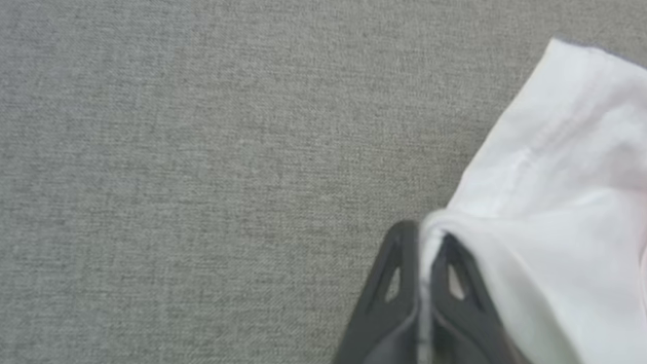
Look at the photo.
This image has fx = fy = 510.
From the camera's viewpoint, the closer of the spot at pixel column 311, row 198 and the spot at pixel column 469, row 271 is the spot at pixel column 469, row 271.
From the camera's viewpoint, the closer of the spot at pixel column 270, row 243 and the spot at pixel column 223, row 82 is the spot at pixel column 270, row 243.
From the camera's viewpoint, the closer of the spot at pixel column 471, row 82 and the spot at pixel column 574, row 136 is the spot at pixel column 574, row 136.
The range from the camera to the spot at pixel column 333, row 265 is 6.3 in.
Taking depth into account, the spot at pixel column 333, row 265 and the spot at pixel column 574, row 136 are 3.5 in apart.
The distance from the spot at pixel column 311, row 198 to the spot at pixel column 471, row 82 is 3.2 in.
